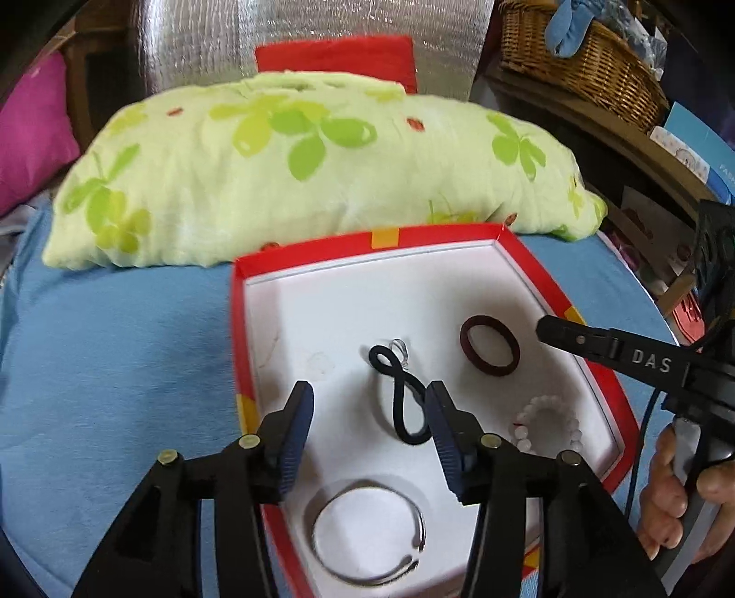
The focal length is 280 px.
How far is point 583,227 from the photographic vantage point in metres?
0.32

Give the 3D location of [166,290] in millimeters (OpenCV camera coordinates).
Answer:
(-183, -22, 208)

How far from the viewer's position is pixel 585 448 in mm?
154

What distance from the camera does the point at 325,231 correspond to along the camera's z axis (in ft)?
0.77

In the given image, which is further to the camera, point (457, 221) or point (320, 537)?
point (457, 221)

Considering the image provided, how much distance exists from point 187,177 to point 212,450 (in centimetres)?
20.6

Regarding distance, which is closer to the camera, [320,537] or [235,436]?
[320,537]

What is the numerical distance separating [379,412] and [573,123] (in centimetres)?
74.2

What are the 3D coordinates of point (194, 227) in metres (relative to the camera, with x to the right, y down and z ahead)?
(-0.144, -0.073, 0.196)

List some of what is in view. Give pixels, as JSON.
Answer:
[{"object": "maroon hair band", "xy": [489, 346]}, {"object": "silver bangle", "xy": [368, 534]}, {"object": "white bead bracelet", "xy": [547, 421]}, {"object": "pink cushion", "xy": [32, 129]}, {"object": "small clear ring", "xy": [398, 346]}, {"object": "red cushion", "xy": [336, 55]}]

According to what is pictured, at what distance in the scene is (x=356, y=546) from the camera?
4.52 inches

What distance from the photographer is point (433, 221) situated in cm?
25.4

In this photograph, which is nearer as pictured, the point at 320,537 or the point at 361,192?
the point at 320,537

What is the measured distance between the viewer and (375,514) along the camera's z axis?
0.13m

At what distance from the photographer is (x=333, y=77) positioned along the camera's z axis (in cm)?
41.5

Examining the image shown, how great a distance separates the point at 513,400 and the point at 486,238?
0.572ft

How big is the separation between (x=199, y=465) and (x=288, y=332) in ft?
0.44

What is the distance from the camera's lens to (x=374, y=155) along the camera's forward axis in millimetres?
208
